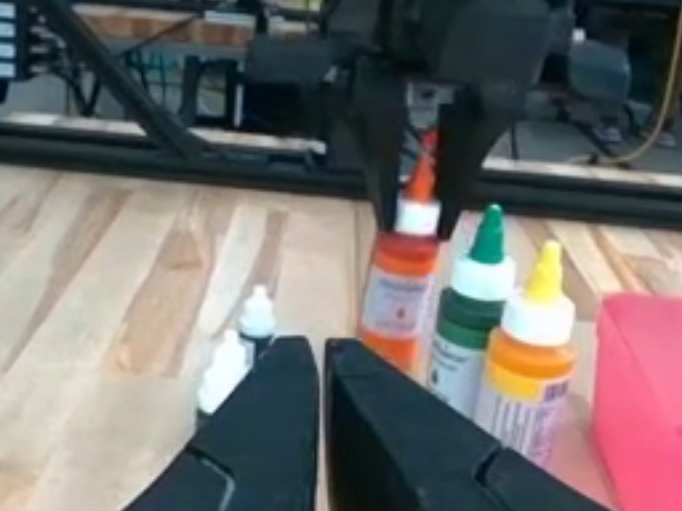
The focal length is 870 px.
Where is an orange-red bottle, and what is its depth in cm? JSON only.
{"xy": [406, 246], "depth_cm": 43.9}
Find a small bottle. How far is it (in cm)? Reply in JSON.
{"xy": [259, 310], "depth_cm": 45.5}
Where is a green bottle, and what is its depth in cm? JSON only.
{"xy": [483, 272], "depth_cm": 38.0}
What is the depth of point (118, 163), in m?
0.78
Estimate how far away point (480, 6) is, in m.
0.35
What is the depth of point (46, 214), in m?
0.67
